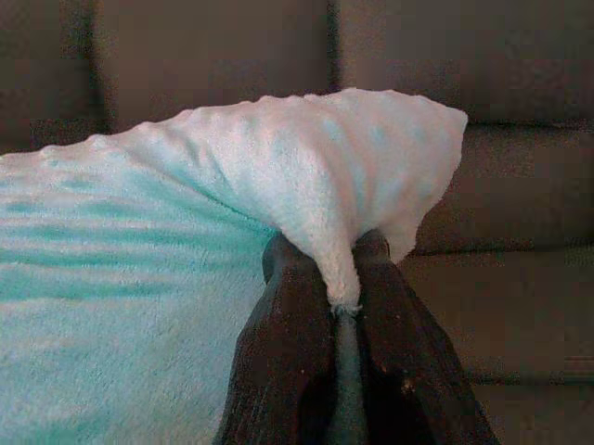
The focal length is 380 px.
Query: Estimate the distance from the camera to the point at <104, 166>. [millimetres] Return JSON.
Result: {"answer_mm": 131}
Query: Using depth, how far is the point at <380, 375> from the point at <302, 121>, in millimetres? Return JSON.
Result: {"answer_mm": 69}
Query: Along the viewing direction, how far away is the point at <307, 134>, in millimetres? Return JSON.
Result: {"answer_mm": 95}
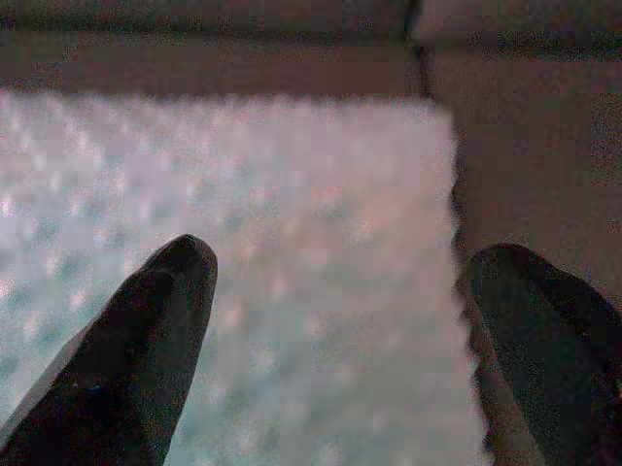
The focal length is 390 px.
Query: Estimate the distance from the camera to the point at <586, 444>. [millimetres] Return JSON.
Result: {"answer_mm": 64}
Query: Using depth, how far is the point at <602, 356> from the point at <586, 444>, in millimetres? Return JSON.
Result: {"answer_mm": 15}
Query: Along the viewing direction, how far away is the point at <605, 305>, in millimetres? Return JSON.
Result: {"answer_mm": 71}
